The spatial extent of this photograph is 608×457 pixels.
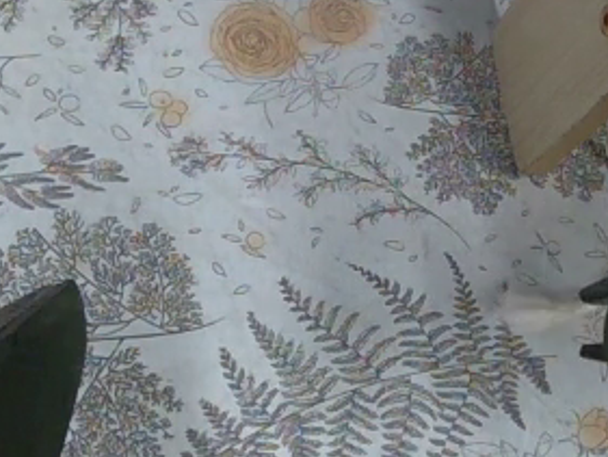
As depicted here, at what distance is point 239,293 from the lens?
0.371 metres

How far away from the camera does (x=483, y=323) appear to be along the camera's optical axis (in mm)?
387

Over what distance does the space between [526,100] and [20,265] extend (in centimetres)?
21.8

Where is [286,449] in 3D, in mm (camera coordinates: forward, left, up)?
(355, 6, -83)

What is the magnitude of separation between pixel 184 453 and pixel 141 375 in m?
0.033

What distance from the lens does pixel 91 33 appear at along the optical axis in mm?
397

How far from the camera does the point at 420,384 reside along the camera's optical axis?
373 millimetres

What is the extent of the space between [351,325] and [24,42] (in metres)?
0.179

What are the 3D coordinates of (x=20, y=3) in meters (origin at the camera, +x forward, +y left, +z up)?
(0.395, 0.119, 0.095)

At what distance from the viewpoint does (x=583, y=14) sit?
34.8 cm

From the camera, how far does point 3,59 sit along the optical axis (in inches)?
15.16

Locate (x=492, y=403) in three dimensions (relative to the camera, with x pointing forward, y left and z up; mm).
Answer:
(376, -77, -71)

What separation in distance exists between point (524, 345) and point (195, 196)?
150mm

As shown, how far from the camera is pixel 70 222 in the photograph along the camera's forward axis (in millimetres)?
368

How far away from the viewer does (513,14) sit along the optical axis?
0.407 metres

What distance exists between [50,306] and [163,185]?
24.7cm

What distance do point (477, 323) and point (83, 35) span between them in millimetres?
205

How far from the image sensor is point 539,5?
382 millimetres
